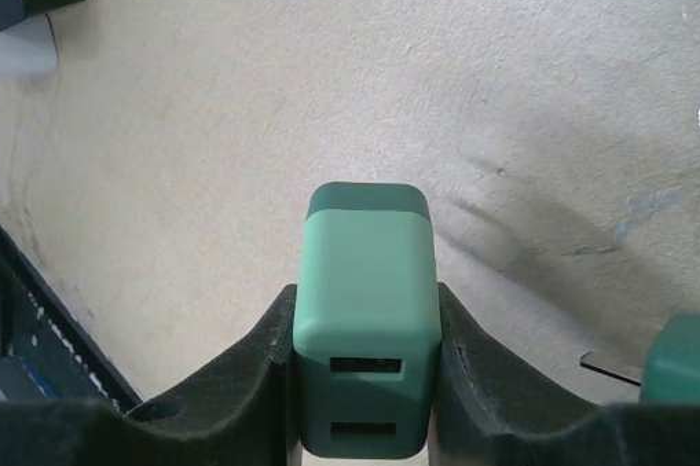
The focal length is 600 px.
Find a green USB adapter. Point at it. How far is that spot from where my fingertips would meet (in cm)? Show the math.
Where the fingertips would meet: at (367, 293), depth ~ 15.0 cm
Green USB adapter: at (369, 292), depth ~ 10.7 cm
Forward = object depth - fingertip depth = 10.7 - 15.0 = -4.3 cm
Right of the fingertips ~ 0.1 cm
Down from the fingertips ~ -0.5 cm
Distance = sqrt(forward**2 + right**2 + down**2) = sqrt((-4.3)**2 + 0.1**2 + (-0.5)**2) = 4.3 cm
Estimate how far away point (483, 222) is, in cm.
16.6
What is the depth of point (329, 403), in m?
0.11
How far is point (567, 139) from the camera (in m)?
0.14
